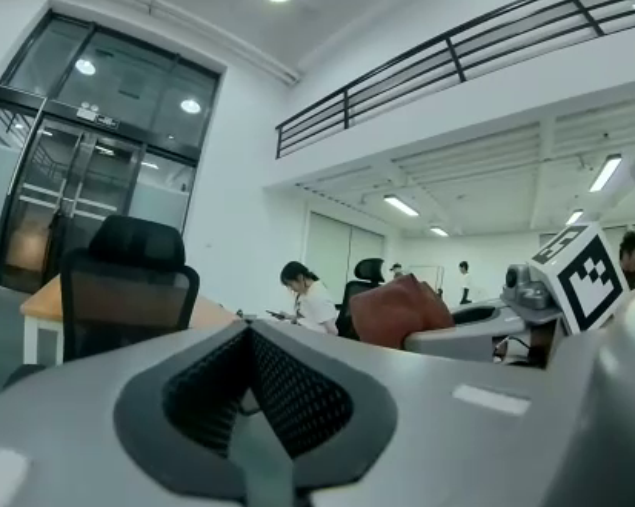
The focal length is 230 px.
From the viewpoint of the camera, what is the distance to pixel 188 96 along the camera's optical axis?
116.92 inches

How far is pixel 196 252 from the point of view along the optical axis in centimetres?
302.1

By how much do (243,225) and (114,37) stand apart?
4.011 m

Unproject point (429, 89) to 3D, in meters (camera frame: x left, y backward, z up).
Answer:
(-1.340, -2.188, 1.686)

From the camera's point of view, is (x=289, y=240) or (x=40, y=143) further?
(x=289, y=240)

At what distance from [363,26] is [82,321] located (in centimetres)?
470.5

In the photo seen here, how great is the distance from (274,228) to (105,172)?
9.337ft

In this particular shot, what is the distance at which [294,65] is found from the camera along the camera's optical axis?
3.683 metres

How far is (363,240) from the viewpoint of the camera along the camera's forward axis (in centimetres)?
633.4

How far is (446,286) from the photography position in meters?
6.065

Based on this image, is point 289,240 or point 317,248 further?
point 317,248

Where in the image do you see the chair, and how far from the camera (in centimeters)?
(125, 281), 63.4 centimeters

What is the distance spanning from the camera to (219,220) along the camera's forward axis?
325.9 centimetres

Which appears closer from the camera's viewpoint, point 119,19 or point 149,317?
point 149,317

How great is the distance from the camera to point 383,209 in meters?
5.466

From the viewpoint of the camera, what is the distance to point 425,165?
3.102 metres

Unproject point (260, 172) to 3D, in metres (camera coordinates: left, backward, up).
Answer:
(0.940, -3.763, 1.385)

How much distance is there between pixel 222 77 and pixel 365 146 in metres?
2.983
